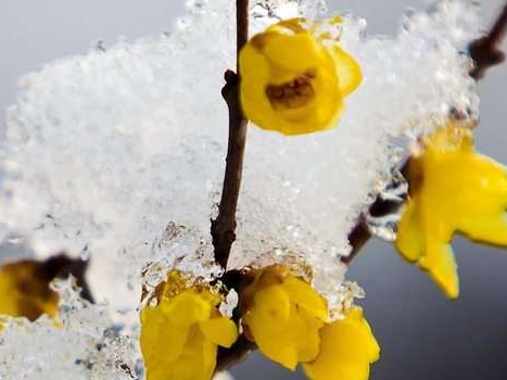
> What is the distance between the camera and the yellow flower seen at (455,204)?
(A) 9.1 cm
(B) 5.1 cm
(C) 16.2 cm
C
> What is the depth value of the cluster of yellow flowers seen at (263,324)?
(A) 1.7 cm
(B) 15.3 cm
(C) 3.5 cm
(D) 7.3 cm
B
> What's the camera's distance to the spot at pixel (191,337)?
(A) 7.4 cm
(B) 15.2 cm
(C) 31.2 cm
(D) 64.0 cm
B
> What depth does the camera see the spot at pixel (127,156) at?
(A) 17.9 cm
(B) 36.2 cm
A
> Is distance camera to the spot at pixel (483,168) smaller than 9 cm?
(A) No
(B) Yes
A
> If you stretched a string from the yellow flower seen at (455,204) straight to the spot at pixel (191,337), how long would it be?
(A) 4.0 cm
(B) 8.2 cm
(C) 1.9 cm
A
